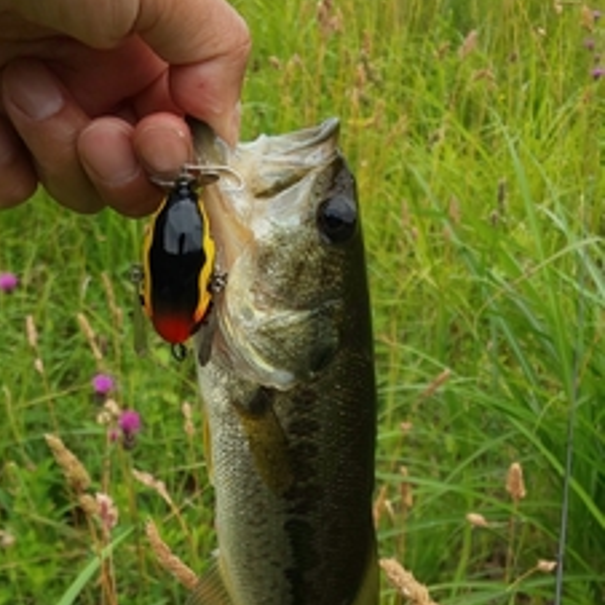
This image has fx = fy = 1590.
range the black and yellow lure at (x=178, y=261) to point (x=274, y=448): 7.3 centimetres
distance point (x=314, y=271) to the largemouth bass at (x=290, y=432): 4.7 centimetres
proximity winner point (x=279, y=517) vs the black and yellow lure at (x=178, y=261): the black and yellow lure at (x=178, y=261)
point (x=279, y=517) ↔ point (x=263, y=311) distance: 6.1 centimetres
